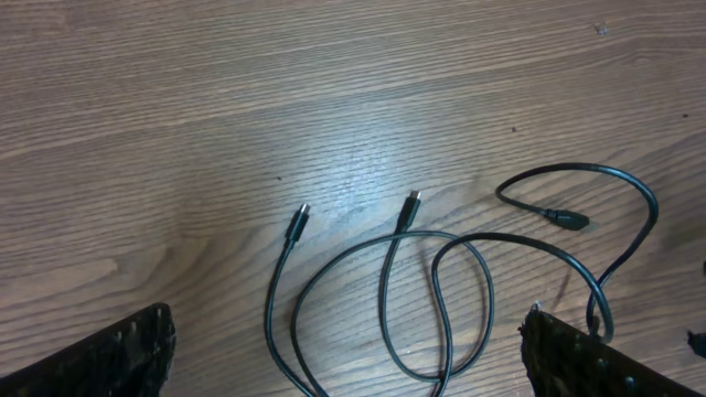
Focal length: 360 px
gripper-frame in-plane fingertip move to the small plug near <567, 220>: 18.2 centimetres to the right; 7.8 centimetres down.
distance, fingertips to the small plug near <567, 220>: 27.8 centimetres.
